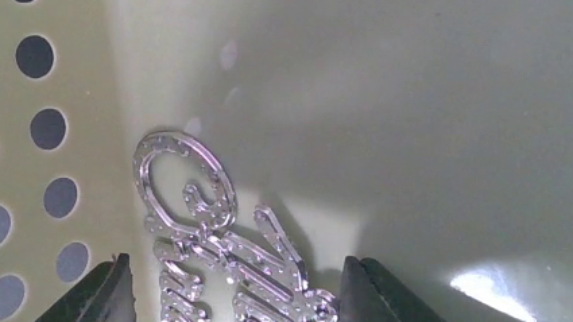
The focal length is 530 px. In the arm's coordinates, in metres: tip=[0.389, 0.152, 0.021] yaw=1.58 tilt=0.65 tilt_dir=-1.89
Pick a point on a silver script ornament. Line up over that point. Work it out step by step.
Silver script ornament: at (263, 315)
Where the gripper would land: (277, 256)
Offset right in the picture ≈ -0.003 m
Offset up in the picture ≈ -0.016 m
Picture right, in the arm's axes = (cos(yaw), sin(yaw)) = (cos(1.58), sin(1.58)) = (-0.009, 1.000)
Picture up, in the arm's axes = (-sin(yaw), cos(yaw)) = (-1.000, -0.009)
Move = offset right × picture right + offset up × picture up = -0.003 × (-0.009, 1.000) + (-0.016) × (-1.000, -0.009) = (0.016, -0.003) m
New position = tip + move = (0.389, 0.152) + (0.016, -0.003) = (0.405, 0.149) m
Distance to move = √(0.016² + (-0.003)²) = 0.016 m
Lined up to begin with (within 0.02 m)? 0.016 < 0.02, so yes
